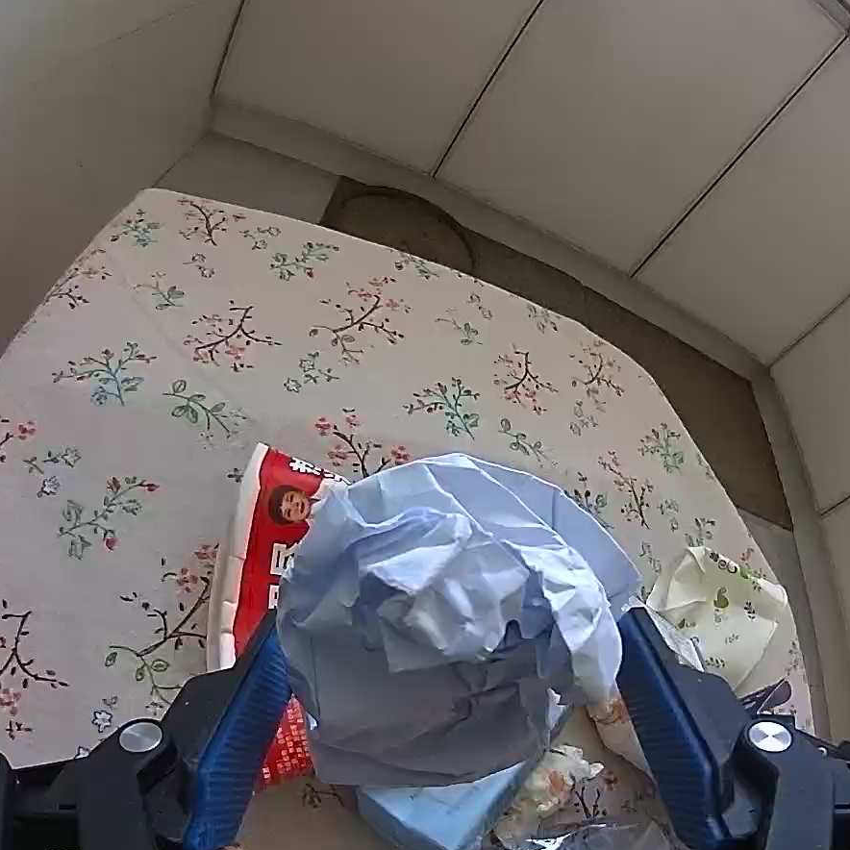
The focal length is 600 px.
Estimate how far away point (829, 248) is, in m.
0.90
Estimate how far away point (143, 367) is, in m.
0.28
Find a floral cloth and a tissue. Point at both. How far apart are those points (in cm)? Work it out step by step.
Floral cloth: at (39, 598), depth ≈ 20.7 cm
Tissue: at (451, 589), depth ≈ 8.4 cm
Gap in the image plane ≈ 18.5 cm
Depth gap = 20.7 − 8.4 = 12.3 cm
Straight-line distance = √(gap in the image plane² + depth gap²) = √(18.5² + 12.3²) = 22.2 cm
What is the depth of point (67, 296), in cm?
28.2
